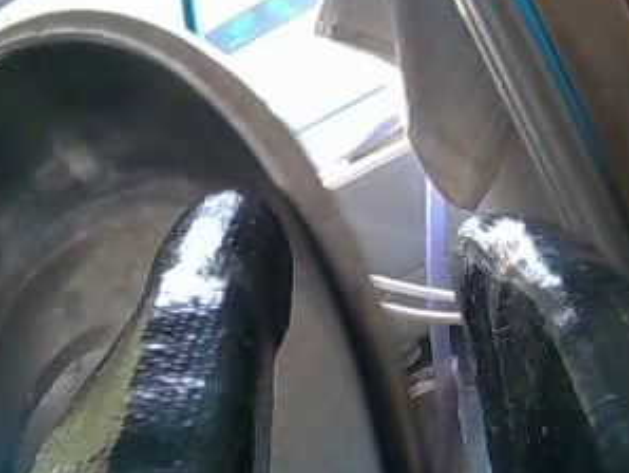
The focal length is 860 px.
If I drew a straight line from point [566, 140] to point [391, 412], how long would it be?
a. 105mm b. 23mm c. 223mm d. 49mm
c

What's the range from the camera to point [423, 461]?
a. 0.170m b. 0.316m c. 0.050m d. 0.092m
d

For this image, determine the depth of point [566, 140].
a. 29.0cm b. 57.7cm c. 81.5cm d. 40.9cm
a

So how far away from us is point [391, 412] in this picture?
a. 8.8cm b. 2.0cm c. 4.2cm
a

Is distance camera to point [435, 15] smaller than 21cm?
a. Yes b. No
b

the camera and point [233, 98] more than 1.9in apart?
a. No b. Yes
b

